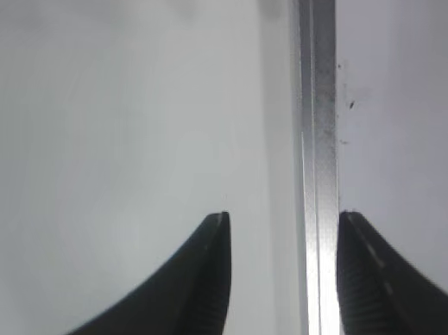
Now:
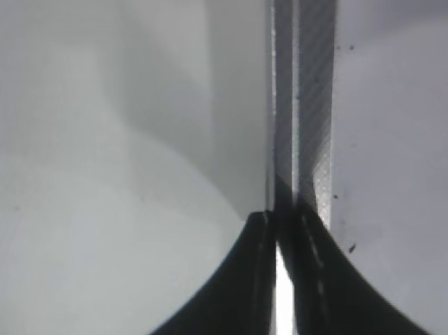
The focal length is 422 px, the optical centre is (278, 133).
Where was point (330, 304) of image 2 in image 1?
on the gripper
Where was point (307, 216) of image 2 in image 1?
on the gripper
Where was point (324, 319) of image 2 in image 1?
on the gripper
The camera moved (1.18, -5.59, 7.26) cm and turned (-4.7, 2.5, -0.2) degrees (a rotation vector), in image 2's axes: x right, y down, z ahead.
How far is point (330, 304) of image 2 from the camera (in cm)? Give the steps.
In image 1: it moves with the camera, so can't triangulate
Depth ≈ 7.4 cm
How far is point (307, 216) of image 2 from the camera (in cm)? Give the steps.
In image 1: it moves with the camera, so can't triangulate
Depth ≈ 11.0 cm
